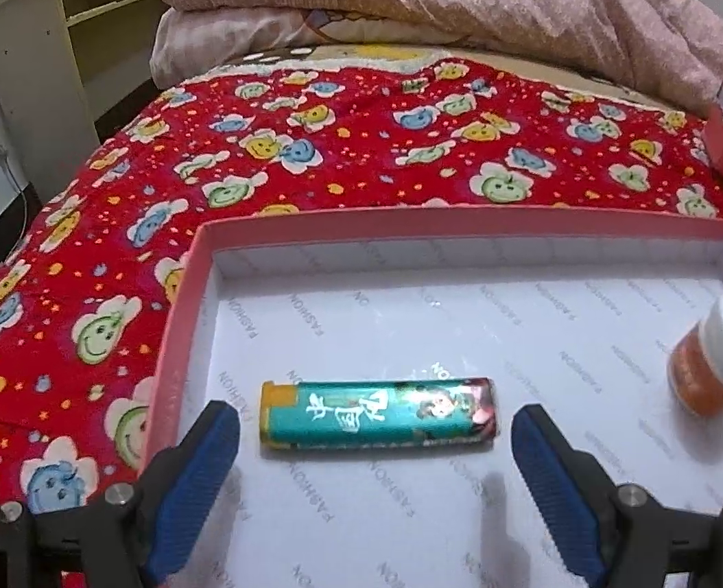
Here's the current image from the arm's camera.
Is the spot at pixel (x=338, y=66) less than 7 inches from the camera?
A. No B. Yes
A.

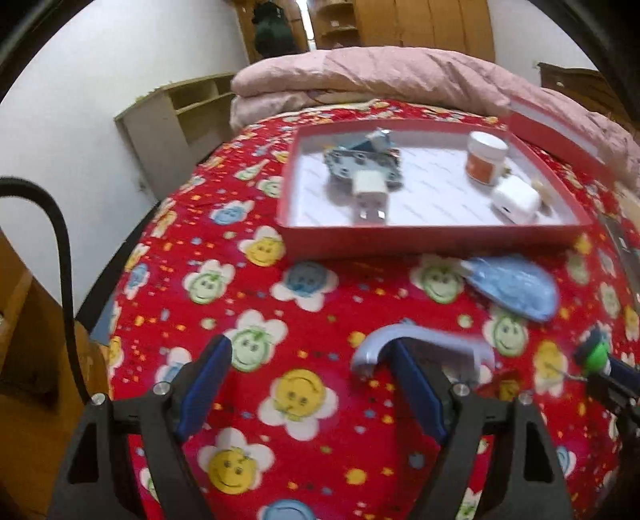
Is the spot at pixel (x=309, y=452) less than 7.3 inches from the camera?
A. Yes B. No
A.

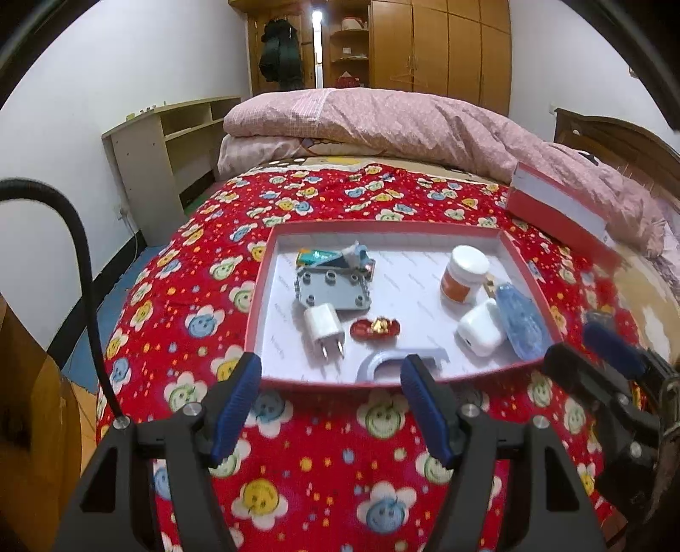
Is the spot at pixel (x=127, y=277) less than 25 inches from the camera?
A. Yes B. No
B.

